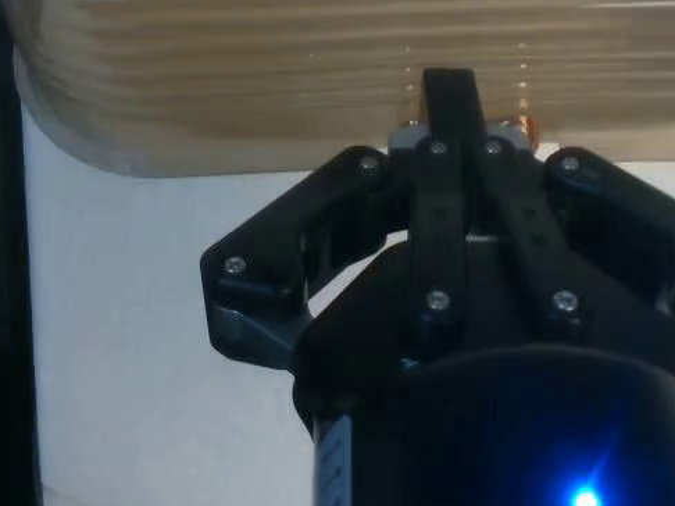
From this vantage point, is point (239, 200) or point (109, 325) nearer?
point (239, 200)

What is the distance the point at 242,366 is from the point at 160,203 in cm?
13.9

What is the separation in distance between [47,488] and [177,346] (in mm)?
191

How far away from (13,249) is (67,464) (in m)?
0.942

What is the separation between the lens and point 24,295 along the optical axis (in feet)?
5.183

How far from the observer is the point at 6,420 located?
5.430ft

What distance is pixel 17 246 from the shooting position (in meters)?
1.527

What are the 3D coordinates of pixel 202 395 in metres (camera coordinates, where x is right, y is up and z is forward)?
(-0.102, -0.107, 0.637)

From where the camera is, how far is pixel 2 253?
1540mm

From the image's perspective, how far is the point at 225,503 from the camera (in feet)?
2.269

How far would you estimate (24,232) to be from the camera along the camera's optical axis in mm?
1507

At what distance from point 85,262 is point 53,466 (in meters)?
0.199

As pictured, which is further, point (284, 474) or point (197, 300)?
point (284, 474)

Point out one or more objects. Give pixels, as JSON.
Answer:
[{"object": "ribbed amber sheet", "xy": [293, 42]}]

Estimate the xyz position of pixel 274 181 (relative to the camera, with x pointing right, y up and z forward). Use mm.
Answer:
(-41, 47, 546)

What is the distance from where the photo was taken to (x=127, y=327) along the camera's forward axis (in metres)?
0.612

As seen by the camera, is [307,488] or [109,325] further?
[307,488]

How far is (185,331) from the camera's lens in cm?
61.0
